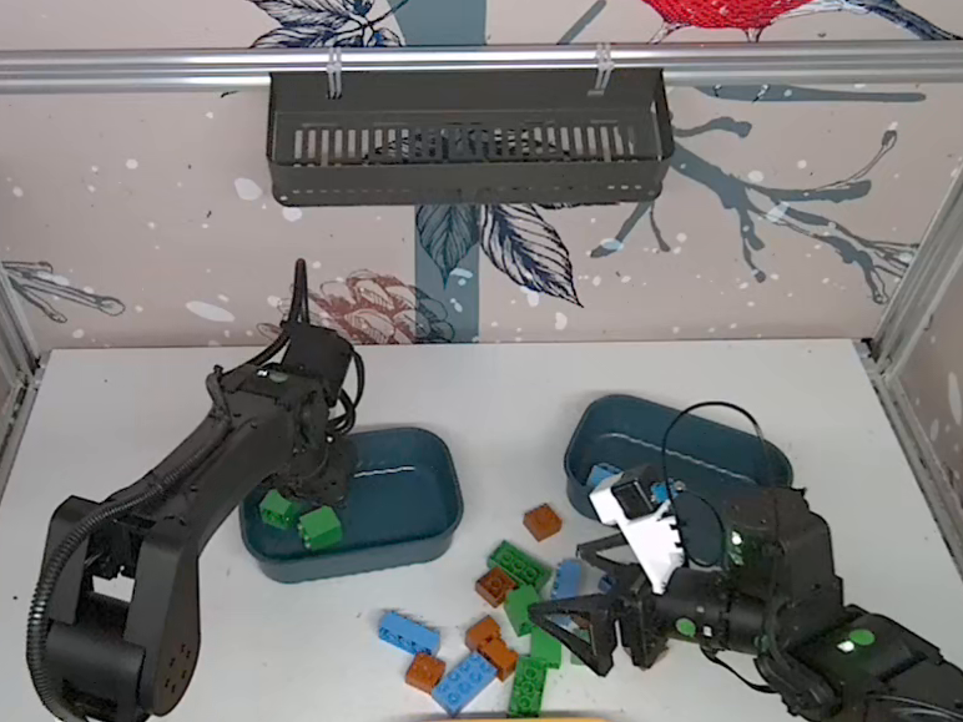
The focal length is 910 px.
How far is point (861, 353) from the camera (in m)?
1.265
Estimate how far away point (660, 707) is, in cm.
92.5
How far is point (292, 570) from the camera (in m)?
1.019
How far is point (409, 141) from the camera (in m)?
1.099
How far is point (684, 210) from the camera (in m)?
1.141
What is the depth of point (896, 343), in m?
1.252
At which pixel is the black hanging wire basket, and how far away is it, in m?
(351, 137), 1.101 m
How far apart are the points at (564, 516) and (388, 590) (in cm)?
22.7
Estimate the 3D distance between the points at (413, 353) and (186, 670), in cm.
73.3
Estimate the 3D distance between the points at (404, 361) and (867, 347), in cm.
65.7
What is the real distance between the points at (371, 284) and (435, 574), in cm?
42.4
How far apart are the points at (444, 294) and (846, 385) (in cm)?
55.9
